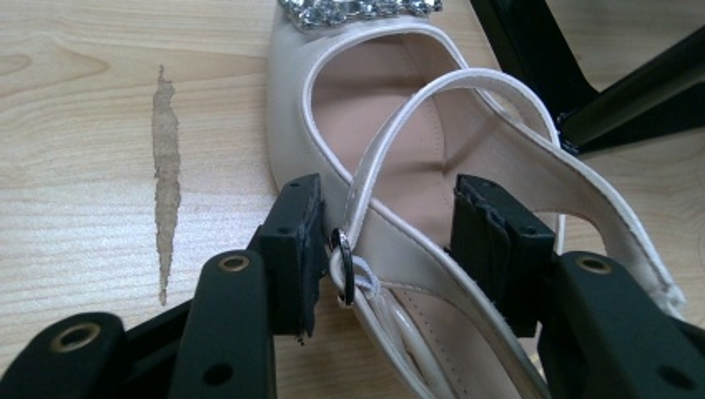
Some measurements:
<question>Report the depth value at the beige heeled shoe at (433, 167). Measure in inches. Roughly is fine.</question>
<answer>roughly 6 in</answer>
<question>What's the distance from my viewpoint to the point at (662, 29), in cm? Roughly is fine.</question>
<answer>roughly 25 cm</answer>
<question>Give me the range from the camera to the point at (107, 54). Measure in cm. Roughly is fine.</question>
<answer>roughly 14 cm</answer>
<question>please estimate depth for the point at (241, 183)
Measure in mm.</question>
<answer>roughly 138 mm</answer>
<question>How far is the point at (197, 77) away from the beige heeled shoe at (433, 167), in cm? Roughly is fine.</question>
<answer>roughly 11 cm</answer>
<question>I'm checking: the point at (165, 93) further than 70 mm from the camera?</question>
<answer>yes</answer>
